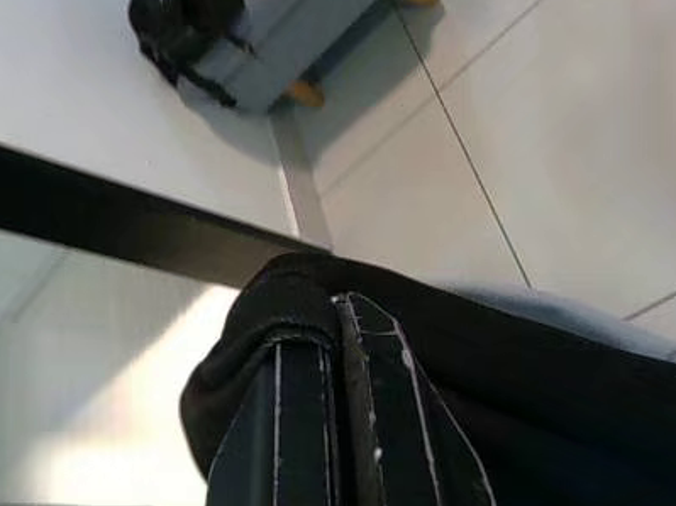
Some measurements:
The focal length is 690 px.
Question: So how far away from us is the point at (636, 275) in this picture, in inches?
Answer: 34.6

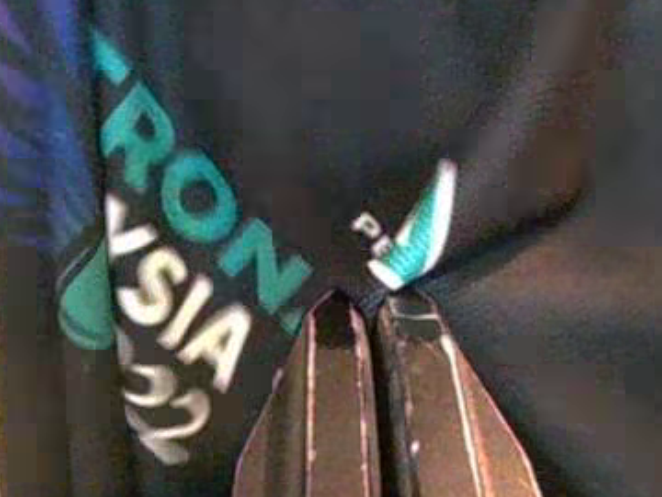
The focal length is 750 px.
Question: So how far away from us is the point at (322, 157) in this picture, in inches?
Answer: 4.4

